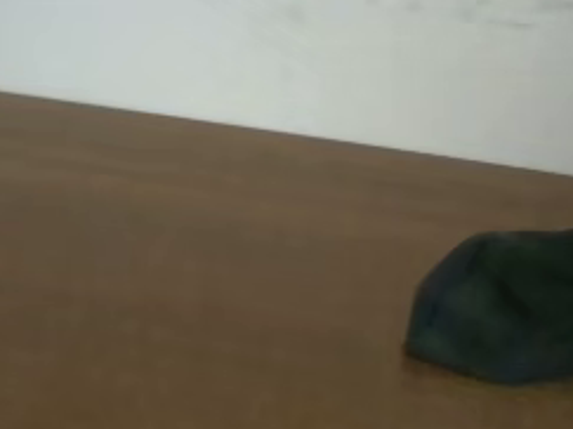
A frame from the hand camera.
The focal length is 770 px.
nearest pick (the spot at 262,107, the spot at 121,243):
spot at 121,243
the spot at 55,276 distance to camera (centimeters):
43
distance from camera to the spot at 97,350 (centimeters):
38
